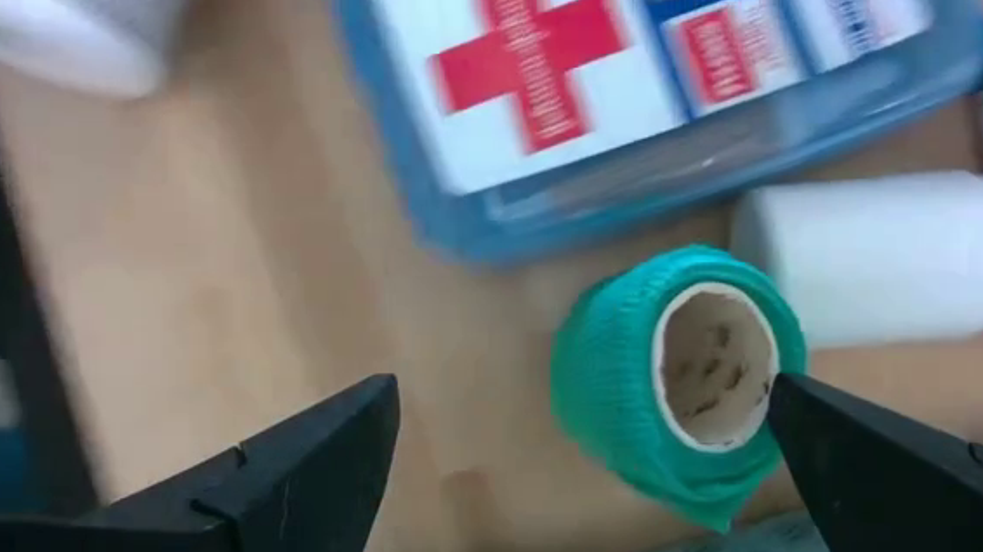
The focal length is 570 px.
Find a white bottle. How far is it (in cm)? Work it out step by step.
Pixel: (916, 257)
Opposite edges: (914, 176), (926, 339)
Size in the image = √((926 − 914)² + (339 − 176)²) = 163 px
True size ≈ 3.8 cm
Distance = focal length × true size ÷ size in the image = 570 × 3.8 ÷ 163 = 13.3 cm
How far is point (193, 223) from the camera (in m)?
0.160
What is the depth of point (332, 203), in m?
0.157
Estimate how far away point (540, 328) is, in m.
0.152
